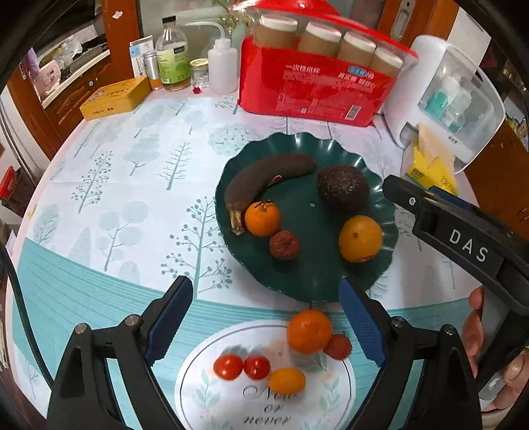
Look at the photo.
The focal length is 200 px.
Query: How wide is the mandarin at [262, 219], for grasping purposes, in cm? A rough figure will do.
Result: 4 centimeters
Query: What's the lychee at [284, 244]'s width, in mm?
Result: 32 millimeters
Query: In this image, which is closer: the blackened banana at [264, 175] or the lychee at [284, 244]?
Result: the lychee
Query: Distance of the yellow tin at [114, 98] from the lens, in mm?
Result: 294 millimeters
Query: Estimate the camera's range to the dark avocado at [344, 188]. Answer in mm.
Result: 214 millimeters
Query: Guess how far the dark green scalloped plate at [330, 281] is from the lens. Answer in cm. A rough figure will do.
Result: 21 centimeters
